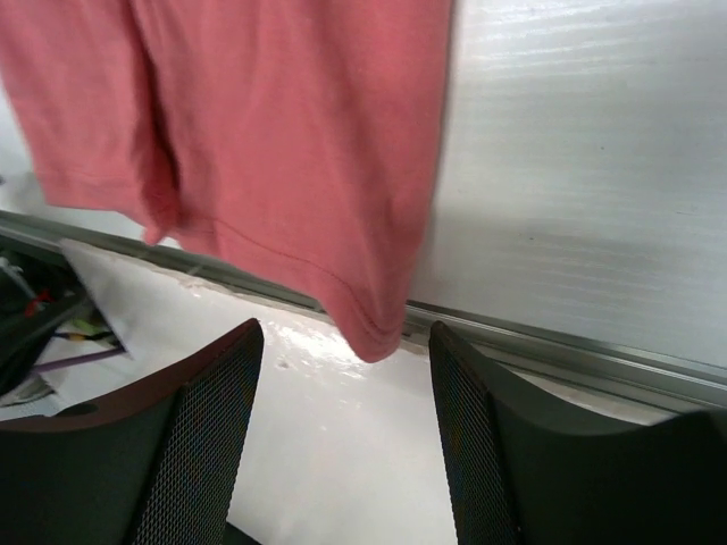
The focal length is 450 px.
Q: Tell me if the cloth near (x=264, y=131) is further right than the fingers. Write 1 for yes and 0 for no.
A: 0
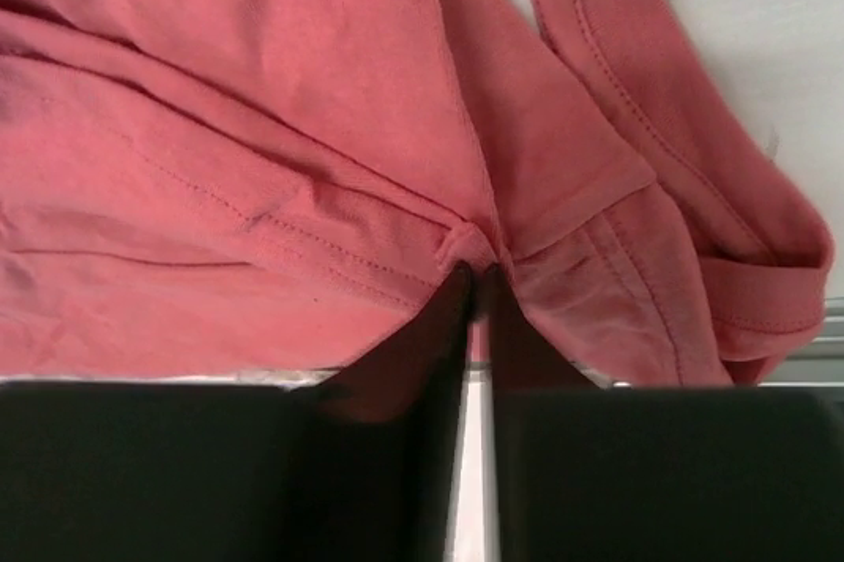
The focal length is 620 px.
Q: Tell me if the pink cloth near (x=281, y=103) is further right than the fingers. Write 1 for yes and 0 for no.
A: 0
